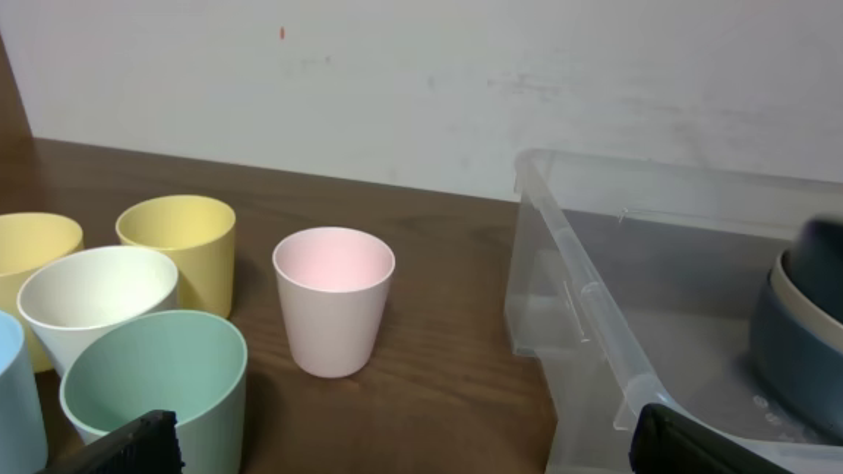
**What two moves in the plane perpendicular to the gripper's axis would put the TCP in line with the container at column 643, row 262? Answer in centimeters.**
right by 20.8 cm, then down by 10.2 cm

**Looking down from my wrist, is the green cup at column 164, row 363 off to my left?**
yes

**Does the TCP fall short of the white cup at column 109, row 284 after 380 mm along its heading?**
no

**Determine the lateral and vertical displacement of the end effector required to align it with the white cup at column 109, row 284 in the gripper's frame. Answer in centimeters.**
left by 17.8 cm, then down by 6.7 cm

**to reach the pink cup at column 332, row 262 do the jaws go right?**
no

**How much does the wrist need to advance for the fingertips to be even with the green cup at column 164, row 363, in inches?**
roughly 5.3 in

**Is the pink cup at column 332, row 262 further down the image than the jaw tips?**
no

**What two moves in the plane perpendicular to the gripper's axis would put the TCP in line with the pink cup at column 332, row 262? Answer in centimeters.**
left by 4.6 cm, then down by 7.7 cm

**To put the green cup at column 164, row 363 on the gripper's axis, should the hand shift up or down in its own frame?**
down

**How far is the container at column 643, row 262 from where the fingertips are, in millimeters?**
roughly 371 mm

